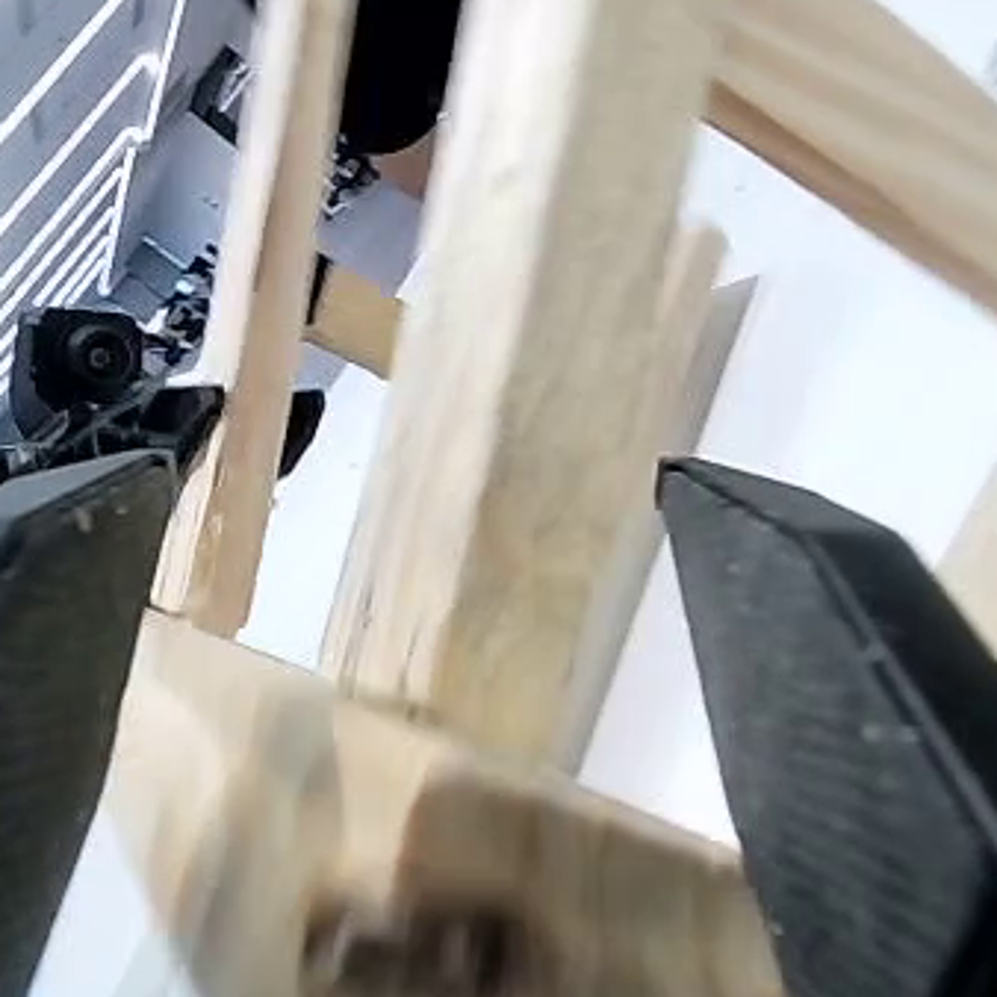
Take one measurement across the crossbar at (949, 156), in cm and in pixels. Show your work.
Actual size ≈ 3.1 cm
Endpoints: (885, 242), (993, 98)
Size in the image = √((993 - 885)² + (242 - 98)²) = 180 px
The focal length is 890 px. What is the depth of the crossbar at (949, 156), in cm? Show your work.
Depth = focal length × actual size / size in the image = 890 × 3.1 / 180 = 15.3 cm
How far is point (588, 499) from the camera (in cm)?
9.7
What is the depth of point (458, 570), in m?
0.09
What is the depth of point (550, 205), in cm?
10.0
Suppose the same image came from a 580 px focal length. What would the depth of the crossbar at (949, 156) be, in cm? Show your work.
Depth = focal length × actual size / size in the image = 580 × 3.1 / 180 = 10.0 cm
